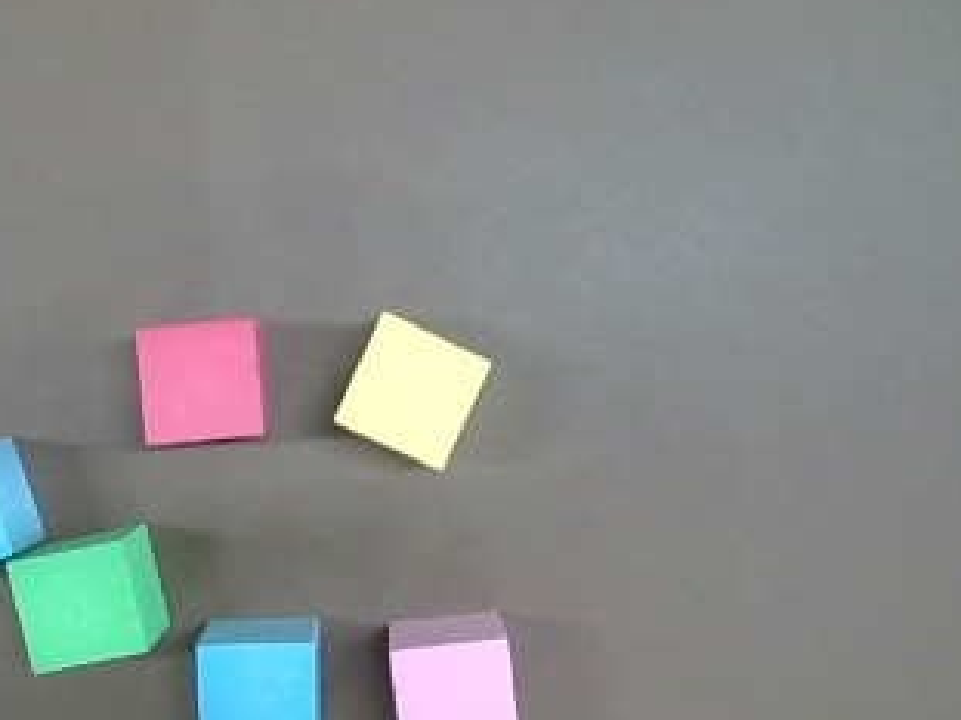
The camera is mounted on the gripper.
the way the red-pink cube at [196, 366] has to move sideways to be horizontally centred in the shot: right.
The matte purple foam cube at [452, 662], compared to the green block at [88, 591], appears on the right side in the image.
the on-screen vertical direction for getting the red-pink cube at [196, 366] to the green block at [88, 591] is down
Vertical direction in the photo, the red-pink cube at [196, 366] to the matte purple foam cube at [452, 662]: down.
